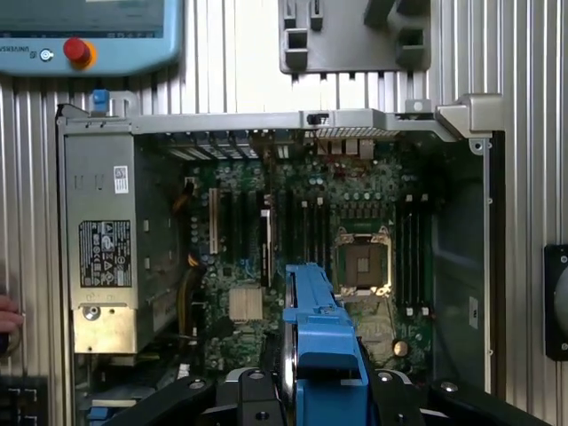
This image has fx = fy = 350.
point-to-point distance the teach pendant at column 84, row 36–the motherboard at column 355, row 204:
42 centimeters
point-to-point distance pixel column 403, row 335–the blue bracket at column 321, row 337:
42 centimeters
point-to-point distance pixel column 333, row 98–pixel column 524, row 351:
44 centimeters
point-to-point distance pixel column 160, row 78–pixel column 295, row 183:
24 centimeters
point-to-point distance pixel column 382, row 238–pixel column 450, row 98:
22 centimeters
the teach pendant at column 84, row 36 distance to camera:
46 centimeters
